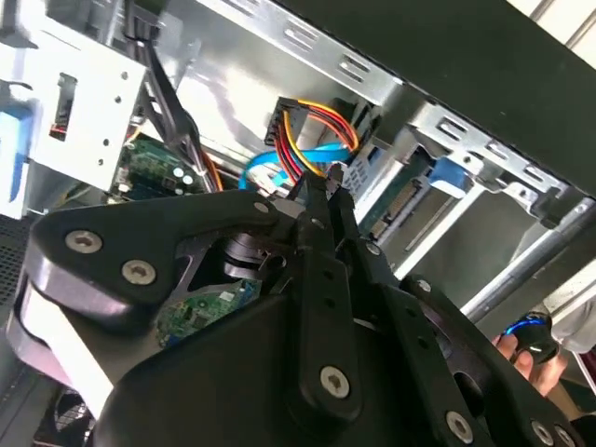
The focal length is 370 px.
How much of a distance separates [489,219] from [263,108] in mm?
193

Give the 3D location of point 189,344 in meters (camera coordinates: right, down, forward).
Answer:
(-0.019, 0.022, 0.065)

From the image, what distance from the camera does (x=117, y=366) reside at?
0.062 meters

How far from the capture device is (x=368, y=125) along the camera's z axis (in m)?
0.235

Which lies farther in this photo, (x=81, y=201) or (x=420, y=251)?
(x=81, y=201)

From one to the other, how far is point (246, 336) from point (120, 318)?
23 mm

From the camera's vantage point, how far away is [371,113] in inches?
9.51

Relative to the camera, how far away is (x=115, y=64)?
0.136m

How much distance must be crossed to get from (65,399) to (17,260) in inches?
5.82

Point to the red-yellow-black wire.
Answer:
[343,125]

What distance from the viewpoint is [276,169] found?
0.270 meters

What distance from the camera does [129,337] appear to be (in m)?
0.067

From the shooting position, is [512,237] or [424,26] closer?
[424,26]

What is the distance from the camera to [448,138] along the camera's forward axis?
14.8 centimetres

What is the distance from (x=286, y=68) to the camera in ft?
0.958

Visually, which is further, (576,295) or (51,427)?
(576,295)

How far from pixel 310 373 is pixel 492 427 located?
0.176ft

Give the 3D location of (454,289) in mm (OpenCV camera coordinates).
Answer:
(105, 45, 244)
